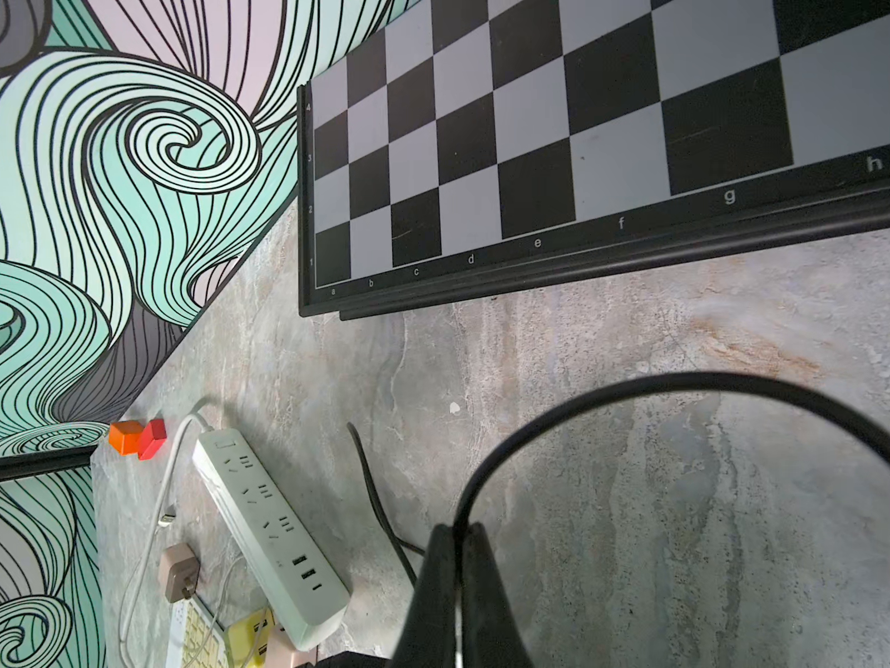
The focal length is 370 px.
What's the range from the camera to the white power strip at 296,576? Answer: 11.7in
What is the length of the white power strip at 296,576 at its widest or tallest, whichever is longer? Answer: 8.5in
